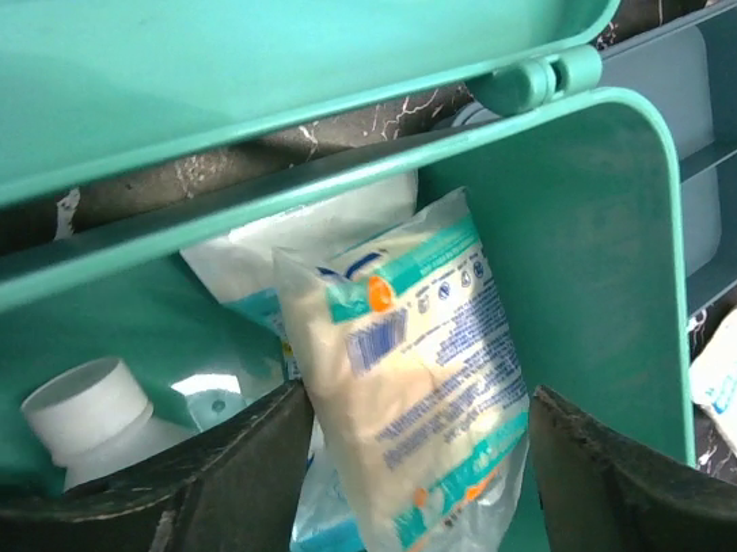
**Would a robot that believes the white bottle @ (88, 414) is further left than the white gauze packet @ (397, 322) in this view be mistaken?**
No

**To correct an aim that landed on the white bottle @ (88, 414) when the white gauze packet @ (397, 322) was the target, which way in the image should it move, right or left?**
Right

